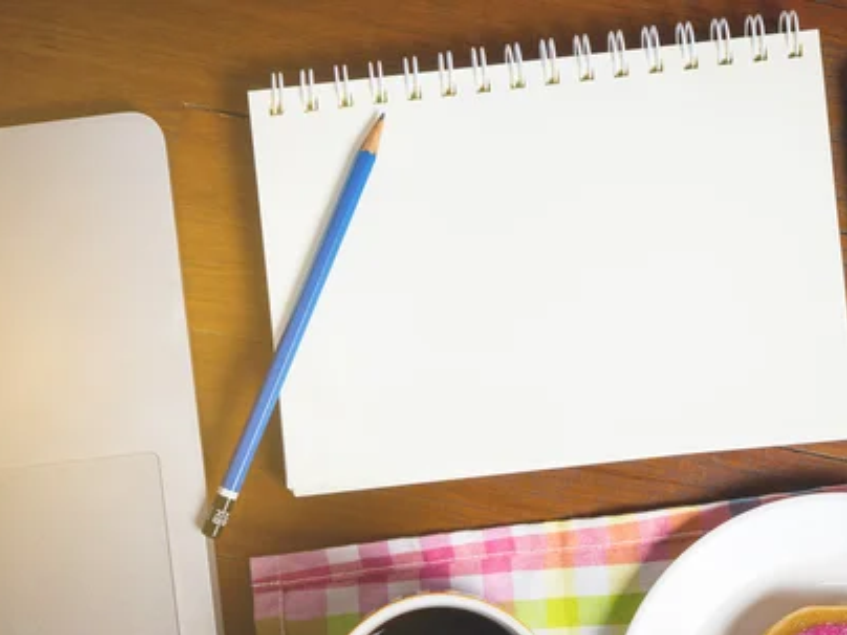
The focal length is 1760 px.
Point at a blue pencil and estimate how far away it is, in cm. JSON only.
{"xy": [292, 334], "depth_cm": 65.3}
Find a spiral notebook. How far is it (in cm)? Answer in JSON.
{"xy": [560, 256], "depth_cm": 66.1}
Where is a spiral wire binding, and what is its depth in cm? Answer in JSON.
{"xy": [546, 61], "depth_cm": 66.1}
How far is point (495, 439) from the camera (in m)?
0.660
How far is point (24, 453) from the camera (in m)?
0.659
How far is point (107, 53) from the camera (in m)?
0.675
